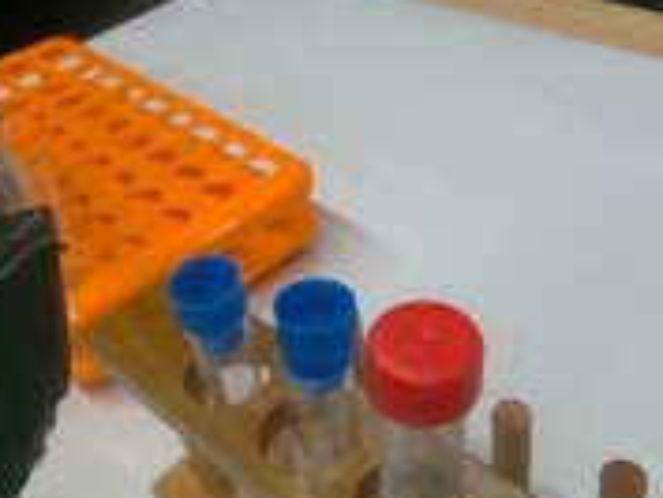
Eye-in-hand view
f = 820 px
(1) please estimate depth for the surface at [54, 346]
Round it. Reply in plain English.
Solution: It's roughly 0.08 metres from the lens.
(2) distance from camera to the surface at [16, 346]? Round it. Reply in plain English.
Solution: Its depth is about 0.08 metres.
(3) Q: distance between the surface at [661, 84] and the surface at [574, 421]? Round it. Reply in plain English.
Solution: It's about 0.24 metres.
(4) Range to the surface at [215, 297]? Round it. Reply in plain English.
Solution: Close to 0.18 metres.
